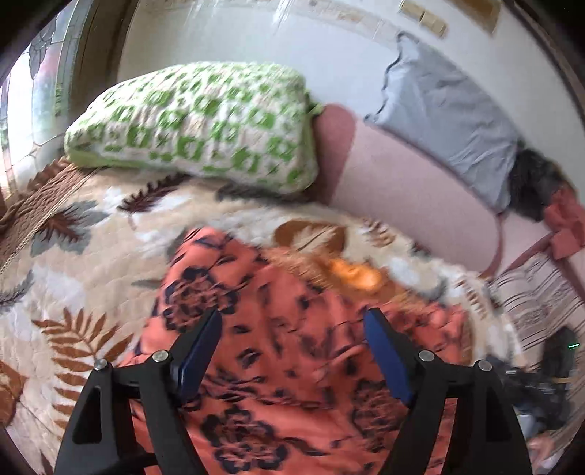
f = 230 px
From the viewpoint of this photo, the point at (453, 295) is 41.2cm away.
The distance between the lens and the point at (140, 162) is 29.0cm.
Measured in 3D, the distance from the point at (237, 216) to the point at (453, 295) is 49.0cm.
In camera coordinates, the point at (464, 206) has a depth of 51.0cm.
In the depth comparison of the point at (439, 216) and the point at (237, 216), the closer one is the point at (237, 216).
